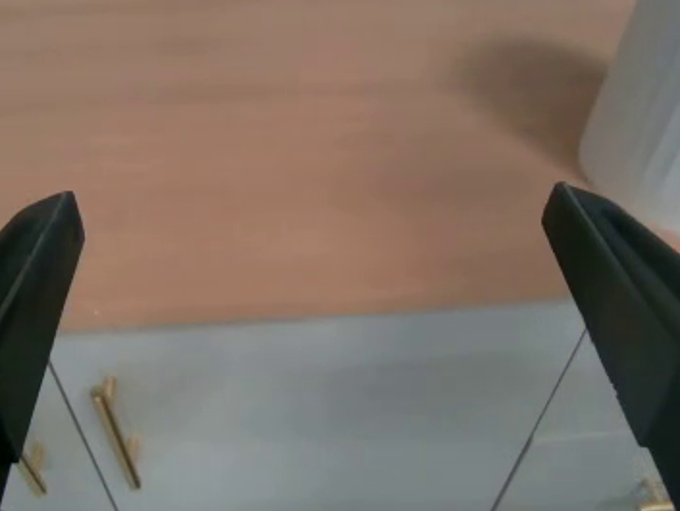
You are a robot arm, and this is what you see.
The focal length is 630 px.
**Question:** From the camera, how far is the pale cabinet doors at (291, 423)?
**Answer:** 54.1 cm

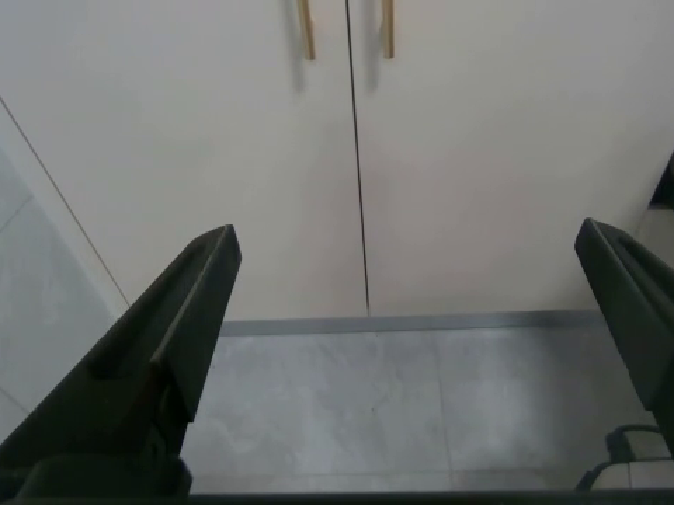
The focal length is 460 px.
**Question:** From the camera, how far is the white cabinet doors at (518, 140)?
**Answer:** 57.0 cm

